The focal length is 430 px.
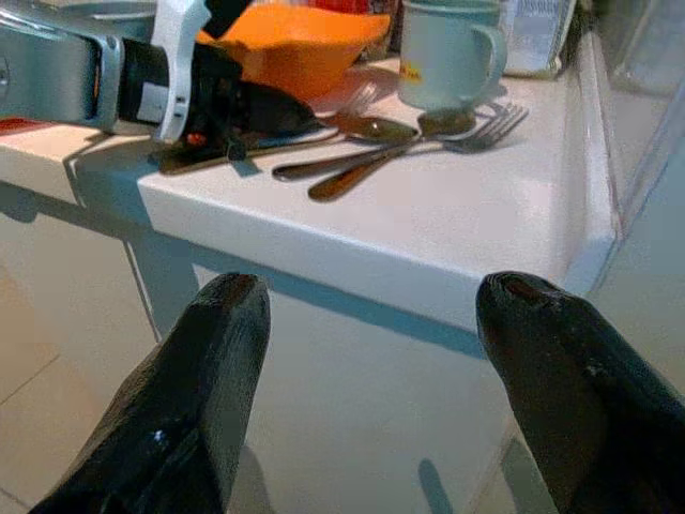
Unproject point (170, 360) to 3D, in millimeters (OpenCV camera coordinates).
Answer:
(-26, 17, 66)

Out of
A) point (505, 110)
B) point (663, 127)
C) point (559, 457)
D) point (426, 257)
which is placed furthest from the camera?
point (505, 110)

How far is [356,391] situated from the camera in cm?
31.3

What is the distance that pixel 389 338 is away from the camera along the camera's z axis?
10.43 inches

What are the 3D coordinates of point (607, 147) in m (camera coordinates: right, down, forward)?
(0.135, -0.054, 0.220)

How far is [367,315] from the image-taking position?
26.2cm

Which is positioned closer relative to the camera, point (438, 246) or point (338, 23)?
point (438, 246)

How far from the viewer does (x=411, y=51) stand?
0.36m

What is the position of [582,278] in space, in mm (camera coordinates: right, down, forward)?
(100, 11, 179)

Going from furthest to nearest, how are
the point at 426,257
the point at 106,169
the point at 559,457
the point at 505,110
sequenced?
the point at 505,110, the point at 106,169, the point at 426,257, the point at 559,457

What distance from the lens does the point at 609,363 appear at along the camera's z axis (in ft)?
0.21

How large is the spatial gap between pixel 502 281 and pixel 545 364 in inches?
0.89

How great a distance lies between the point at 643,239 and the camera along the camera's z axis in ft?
0.52

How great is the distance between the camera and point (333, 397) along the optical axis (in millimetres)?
331

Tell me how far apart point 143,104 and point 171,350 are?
223mm

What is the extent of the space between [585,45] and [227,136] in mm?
392

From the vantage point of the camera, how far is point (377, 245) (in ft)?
0.71

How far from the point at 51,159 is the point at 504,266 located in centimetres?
29.1

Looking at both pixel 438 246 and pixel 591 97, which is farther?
pixel 591 97

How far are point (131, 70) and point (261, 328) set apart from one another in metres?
0.21

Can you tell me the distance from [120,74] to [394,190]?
0.544 feet

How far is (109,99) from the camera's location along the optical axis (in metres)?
0.24

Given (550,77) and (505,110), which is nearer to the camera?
(505,110)
